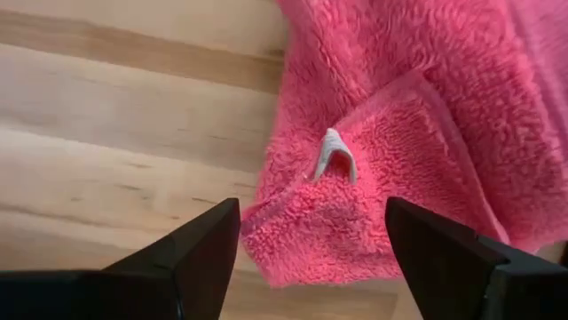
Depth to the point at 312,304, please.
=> 0.179 m.
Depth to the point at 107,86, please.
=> 0.153 m.
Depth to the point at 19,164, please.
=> 0.158 m.
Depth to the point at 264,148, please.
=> 0.162 m.
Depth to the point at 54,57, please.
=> 0.149 m.
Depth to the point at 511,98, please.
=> 0.120 m.
